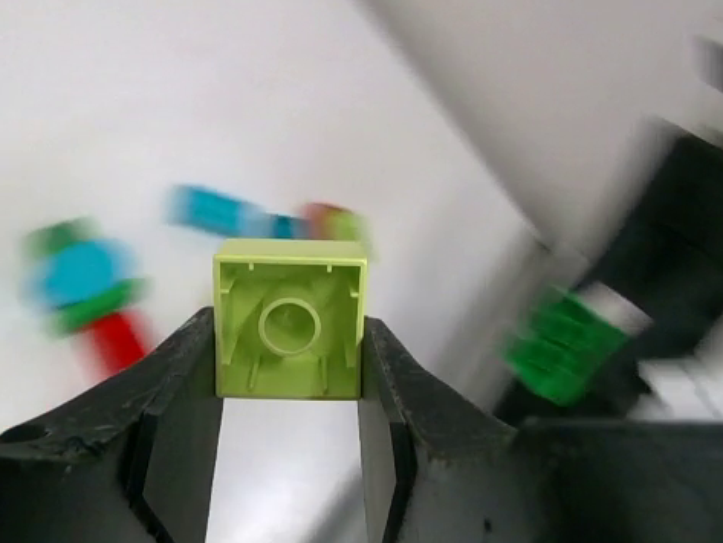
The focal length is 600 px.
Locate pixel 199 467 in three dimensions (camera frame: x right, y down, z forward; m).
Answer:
(-0.030, 0.037, 0.111)

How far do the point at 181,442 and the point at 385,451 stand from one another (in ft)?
0.111

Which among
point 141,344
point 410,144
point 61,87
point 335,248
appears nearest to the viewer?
point 335,248

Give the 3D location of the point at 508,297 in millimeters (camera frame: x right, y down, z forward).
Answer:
(182, 32, 768)

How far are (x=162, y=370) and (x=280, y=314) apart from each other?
0.122 ft

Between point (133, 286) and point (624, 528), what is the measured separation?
434 mm

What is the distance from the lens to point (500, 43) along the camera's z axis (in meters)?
0.763

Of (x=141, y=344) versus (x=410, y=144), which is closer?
(x=141, y=344)

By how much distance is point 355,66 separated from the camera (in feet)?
2.426

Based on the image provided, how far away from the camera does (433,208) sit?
72.2 cm

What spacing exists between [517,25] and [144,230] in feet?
1.714

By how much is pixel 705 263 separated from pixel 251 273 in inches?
9.90

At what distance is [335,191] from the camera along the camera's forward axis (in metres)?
0.635

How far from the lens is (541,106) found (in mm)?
781

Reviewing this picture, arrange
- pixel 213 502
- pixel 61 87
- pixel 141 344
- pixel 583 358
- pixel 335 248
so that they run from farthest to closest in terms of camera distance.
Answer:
pixel 61 87 > pixel 213 502 > pixel 141 344 > pixel 583 358 > pixel 335 248

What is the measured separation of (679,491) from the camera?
3.3 centimetres

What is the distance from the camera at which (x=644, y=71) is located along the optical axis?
69.9 cm

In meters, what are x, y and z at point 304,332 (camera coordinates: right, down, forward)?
(-0.013, 0.013, 0.131)

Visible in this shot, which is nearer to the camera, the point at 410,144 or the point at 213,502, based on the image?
the point at 213,502

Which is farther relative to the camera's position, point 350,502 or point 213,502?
point 350,502

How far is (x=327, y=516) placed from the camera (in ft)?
1.612

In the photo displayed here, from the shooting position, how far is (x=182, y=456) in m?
0.095

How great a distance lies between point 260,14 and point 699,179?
0.529m
